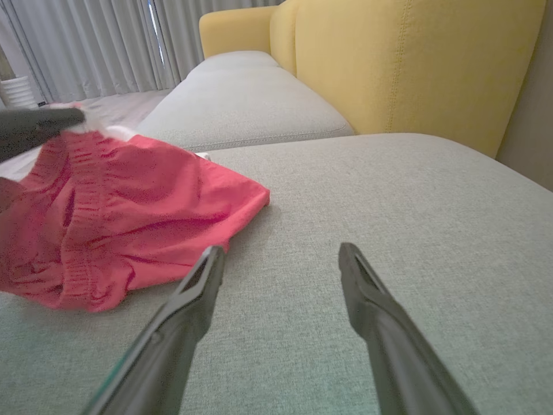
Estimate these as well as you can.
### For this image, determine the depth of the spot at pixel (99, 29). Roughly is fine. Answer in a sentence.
The picture puts the spot at pixel (99, 29) at a depth of 312 cm.

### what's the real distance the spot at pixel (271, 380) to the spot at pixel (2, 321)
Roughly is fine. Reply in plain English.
Straight-line distance, the spot at pixel (271, 380) to the spot at pixel (2, 321): 20 cm.

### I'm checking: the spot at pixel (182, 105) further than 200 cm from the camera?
no

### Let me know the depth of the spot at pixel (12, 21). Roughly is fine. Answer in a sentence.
The scene depth at the spot at pixel (12, 21) is 295 cm.

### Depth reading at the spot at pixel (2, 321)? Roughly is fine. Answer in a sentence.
Seen from the camera, the spot at pixel (2, 321) lies at a depth of 19 cm.

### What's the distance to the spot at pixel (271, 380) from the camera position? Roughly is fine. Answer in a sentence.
From the viewpoint of this photo, the spot at pixel (271, 380) is 15 cm away.

